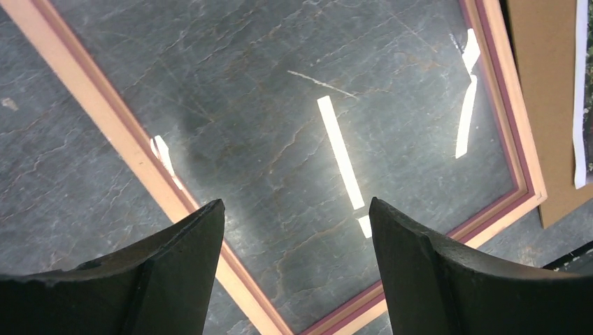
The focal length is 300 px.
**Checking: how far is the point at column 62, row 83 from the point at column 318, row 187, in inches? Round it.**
8 in

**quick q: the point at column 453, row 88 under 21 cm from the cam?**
no

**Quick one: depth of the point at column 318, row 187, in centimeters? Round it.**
28 cm

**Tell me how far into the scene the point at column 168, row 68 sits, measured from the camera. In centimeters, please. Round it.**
23 cm

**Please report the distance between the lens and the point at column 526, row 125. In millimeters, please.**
304 mm

